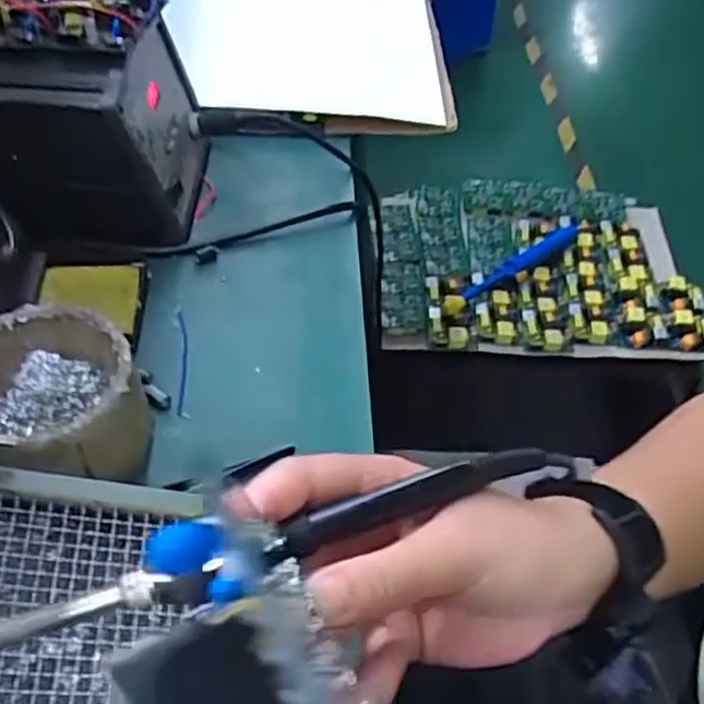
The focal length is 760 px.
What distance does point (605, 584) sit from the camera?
0.294m

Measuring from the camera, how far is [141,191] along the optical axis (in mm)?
493

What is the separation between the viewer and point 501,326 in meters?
1.132

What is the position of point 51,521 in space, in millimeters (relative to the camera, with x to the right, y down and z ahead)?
(-124, 70, 313)

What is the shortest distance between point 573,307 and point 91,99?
86.9 cm

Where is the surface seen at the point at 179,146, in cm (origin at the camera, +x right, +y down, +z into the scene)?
(-11.7, -13.8, 52.8)

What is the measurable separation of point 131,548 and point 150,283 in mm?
215

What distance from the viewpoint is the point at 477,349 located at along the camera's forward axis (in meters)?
1.118

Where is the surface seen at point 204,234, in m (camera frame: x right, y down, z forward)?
(-0.099, -0.079, 0.521)

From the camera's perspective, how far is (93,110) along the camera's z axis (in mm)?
443

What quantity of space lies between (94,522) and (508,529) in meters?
0.174

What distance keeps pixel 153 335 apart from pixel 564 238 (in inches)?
36.69

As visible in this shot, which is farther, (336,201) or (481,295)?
(481,295)

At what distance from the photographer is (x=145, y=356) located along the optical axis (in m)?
0.445

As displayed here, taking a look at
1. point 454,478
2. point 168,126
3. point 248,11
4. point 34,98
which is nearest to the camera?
point 454,478

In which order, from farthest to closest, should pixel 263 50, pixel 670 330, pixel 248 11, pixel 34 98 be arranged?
pixel 263 50
pixel 248 11
pixel 670 330
pixel 34 98

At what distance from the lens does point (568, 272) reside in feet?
3.957

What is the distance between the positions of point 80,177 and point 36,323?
12.9 cm

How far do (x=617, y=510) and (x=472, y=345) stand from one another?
2.687ft

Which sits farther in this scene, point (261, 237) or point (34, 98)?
point (261, 237)

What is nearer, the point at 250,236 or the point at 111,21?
the point at 111,21

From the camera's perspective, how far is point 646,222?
1276 mm

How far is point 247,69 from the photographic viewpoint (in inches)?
58.32
